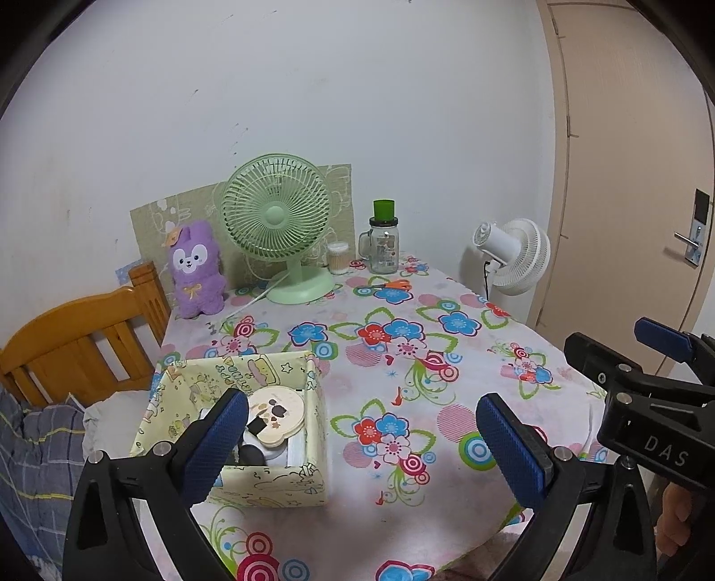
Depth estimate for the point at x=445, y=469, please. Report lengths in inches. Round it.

10in.

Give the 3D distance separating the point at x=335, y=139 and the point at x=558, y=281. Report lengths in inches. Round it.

48in.

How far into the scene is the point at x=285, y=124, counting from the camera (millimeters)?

538mm.

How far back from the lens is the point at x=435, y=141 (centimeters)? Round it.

71cm.

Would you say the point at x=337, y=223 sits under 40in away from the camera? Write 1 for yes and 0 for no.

1

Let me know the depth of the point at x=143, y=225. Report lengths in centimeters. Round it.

50cm.

